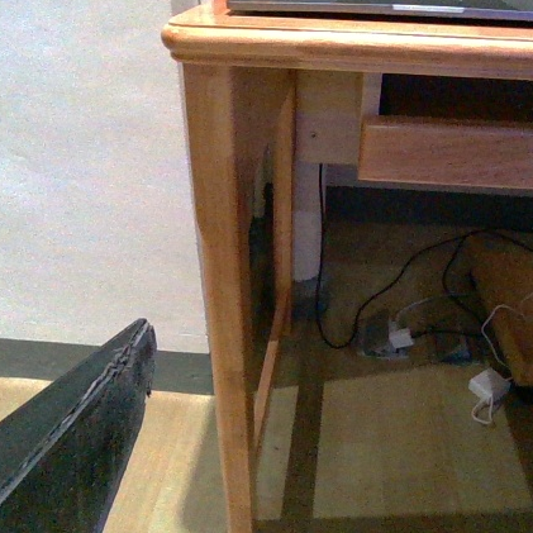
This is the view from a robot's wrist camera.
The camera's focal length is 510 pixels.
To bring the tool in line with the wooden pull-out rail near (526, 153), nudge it right.
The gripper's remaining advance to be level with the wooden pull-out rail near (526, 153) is 26.1 cm.
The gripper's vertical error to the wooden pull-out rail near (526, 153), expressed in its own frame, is 5.8 cm down.
